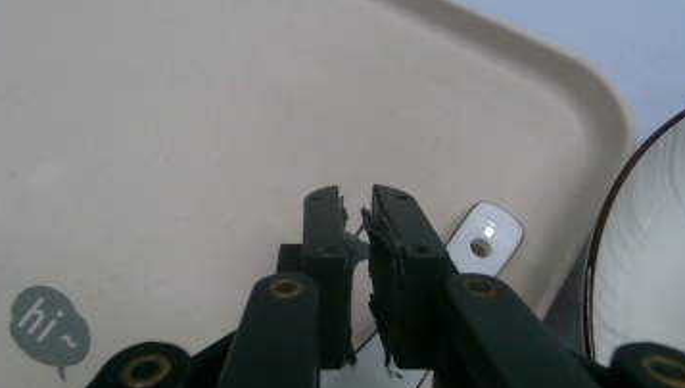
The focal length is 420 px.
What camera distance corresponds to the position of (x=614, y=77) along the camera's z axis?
0.169 meters

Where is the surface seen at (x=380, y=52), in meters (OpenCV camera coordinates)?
(0.015, -0.058, 0.172)

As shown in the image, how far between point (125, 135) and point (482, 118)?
13.5 centimetres

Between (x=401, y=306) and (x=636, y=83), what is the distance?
0.501 ft

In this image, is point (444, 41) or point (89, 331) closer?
point (89, 331)

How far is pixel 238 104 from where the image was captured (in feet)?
0.529

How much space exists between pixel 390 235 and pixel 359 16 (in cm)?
12.9

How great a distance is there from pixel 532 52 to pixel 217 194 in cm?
12.8

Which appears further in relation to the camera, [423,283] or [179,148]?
[179,148]

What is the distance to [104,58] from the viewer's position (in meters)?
0.173

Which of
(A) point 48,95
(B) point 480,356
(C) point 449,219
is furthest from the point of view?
(A) point 48,95

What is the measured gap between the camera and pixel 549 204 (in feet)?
0.462

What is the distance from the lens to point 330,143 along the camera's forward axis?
15.3 cm

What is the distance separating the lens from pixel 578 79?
15.5 centimetres

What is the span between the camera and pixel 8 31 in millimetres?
182

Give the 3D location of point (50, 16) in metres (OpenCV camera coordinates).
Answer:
(-0.135, -0.082, 0.185)

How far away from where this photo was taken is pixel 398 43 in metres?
0.173
